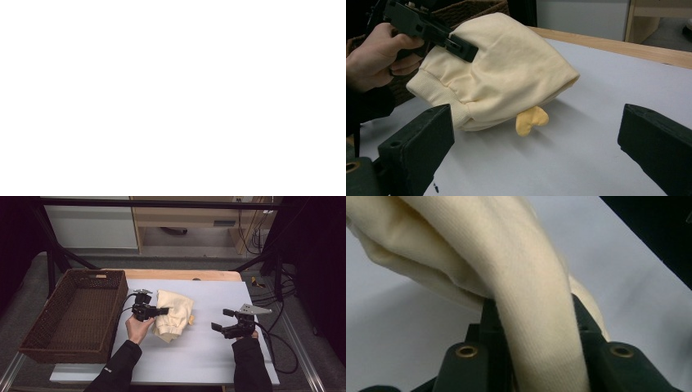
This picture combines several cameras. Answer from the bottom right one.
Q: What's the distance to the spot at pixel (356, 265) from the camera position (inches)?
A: 7.5 in.
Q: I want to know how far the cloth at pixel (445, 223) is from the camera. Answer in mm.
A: 72 mm.
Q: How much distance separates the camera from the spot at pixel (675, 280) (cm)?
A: 44.2 cm.
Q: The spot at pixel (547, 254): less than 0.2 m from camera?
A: Yes.
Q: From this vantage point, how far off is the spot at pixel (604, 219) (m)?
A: 0.434 m.
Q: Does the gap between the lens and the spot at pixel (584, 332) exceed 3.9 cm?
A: Yes.
